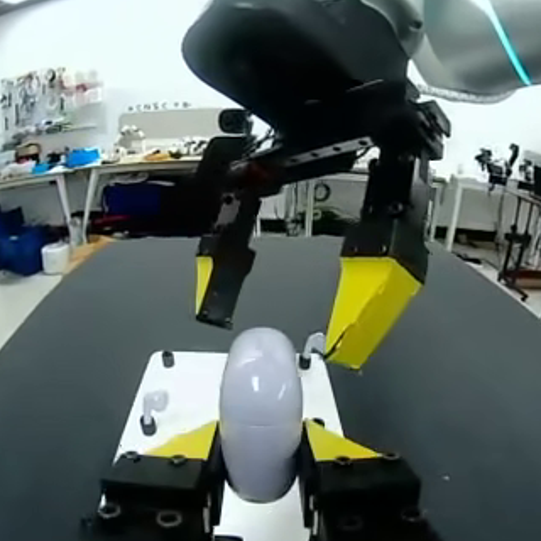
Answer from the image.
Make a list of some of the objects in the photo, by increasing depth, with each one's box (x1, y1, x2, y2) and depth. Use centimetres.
- blue plastic bin: [2, 227, 46, 276], 219.9 cm
- blue plastic bin: [64, 149, 100, 167], 235.3 cm

